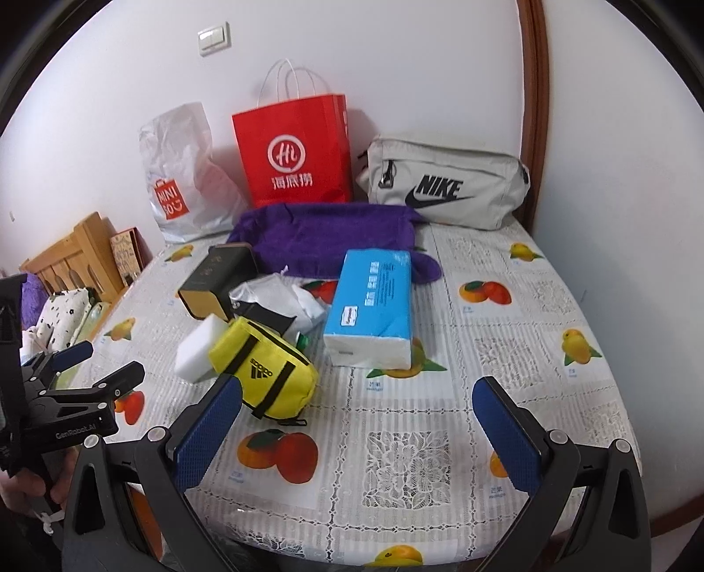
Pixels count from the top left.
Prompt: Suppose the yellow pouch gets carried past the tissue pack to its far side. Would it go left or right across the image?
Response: Right

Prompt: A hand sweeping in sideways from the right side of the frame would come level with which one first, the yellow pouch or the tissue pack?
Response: The tissue pack

